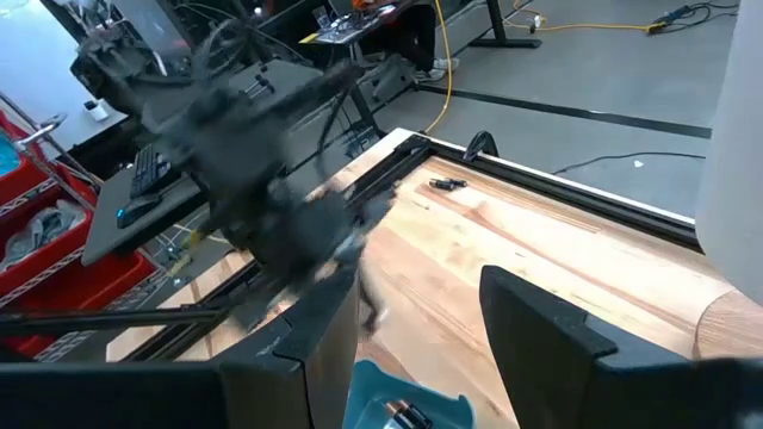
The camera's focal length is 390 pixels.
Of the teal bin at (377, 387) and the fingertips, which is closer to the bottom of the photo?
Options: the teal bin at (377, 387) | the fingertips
the teal bin at (377, 387)
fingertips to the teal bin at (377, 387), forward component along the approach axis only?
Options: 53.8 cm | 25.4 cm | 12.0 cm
25.4 cm
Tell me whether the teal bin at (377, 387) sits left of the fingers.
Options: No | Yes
Yes
